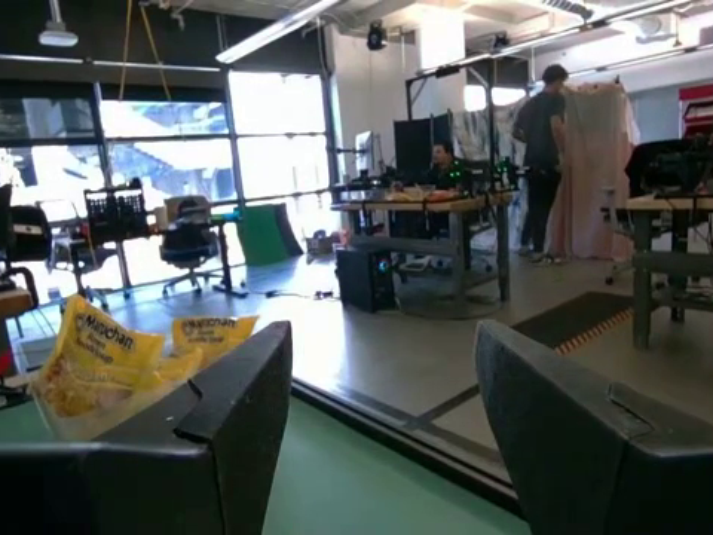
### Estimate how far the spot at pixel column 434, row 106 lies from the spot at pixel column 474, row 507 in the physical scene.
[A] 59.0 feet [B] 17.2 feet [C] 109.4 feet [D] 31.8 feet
[B] 17.2 feet

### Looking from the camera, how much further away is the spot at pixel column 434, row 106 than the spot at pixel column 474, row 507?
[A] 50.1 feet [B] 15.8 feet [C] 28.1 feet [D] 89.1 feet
[B] 15.8 feet

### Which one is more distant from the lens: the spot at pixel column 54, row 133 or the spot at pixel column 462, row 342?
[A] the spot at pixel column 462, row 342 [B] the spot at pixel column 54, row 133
[B] the spot at pixel column 54, row 133

